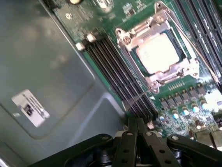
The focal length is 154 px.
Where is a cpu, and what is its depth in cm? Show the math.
Pixel: (158, 54)
Edges: (147, 39), (167, 69)
Apparent size = sqrt((167 - 147)^2 + (69 - 39)^2) = 36 px
Actual size ≈ 4.6 cm
Depth = focal length * actual size / apparent size = 154 * 4.6 / 36 = 19.7 cm
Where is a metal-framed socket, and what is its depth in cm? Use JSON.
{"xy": [155, 46], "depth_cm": 18.3}
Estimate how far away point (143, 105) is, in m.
0.228
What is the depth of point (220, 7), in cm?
14.6
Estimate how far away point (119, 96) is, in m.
0.232
